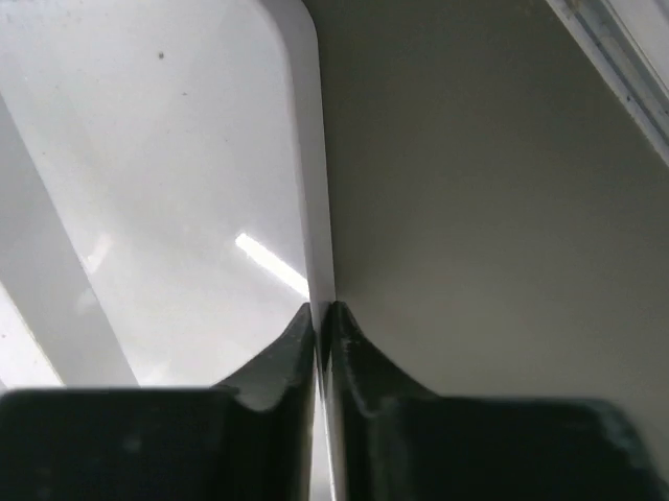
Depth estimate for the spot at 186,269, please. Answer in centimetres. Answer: 16.1 cm
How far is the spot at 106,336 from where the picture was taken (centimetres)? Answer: 19.4 cm
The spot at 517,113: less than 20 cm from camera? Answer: yes
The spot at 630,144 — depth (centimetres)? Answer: 11.2 cm
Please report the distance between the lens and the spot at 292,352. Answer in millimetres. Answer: 95 mm
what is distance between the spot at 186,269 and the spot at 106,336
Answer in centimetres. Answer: 7.0 cm
